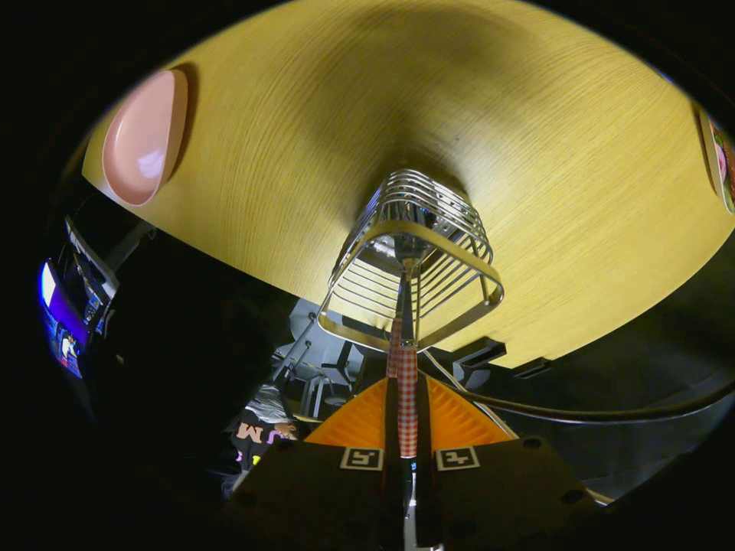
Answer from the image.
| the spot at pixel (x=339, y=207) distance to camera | 20.0 cm |
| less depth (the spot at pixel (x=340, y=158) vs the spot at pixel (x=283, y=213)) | the spot at pixel (x=340, y=158) |
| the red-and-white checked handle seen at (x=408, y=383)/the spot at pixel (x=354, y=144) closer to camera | the red-and-white checked handle seen at (x=408, y=383) |
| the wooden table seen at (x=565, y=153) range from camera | 11.6 cm |
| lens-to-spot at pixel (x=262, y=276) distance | 29.8 cm |
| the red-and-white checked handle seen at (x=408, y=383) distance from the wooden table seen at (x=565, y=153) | 20.6 cm |
